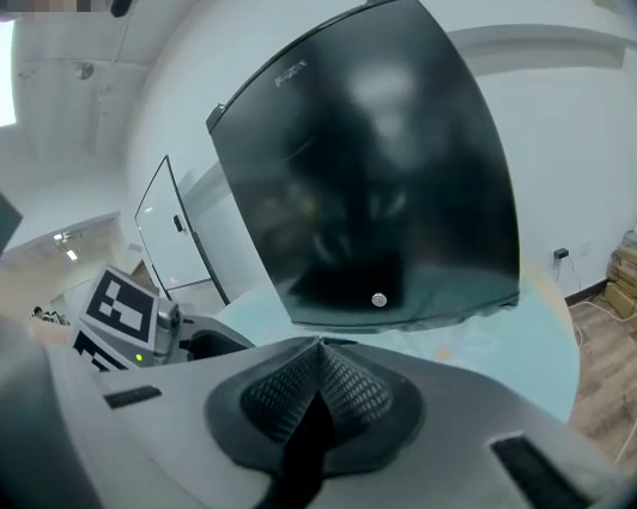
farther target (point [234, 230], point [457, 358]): Point [234, 230]
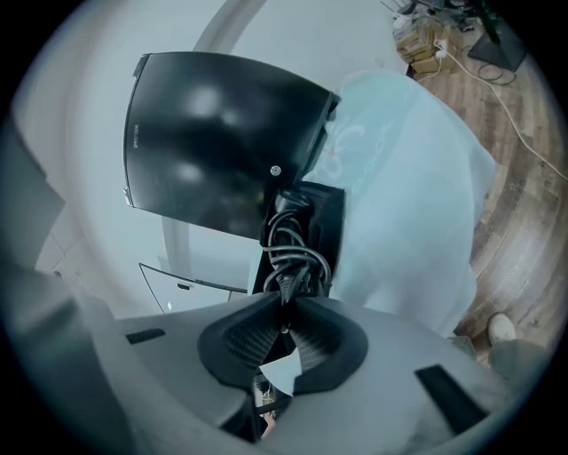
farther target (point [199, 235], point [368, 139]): Point [199, 235]
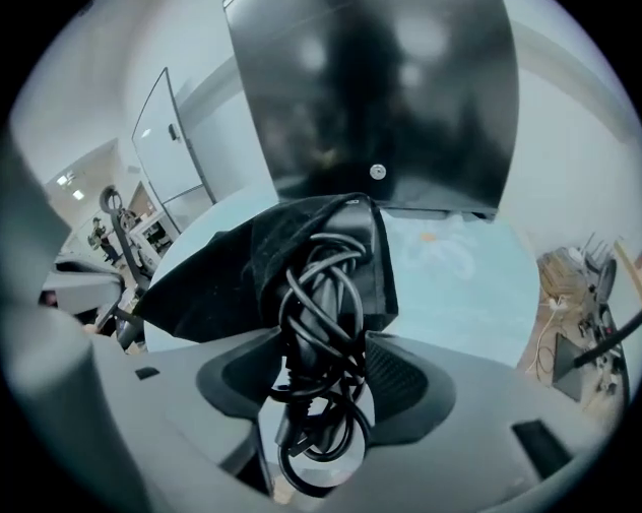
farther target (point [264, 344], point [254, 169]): Point [254, 169]
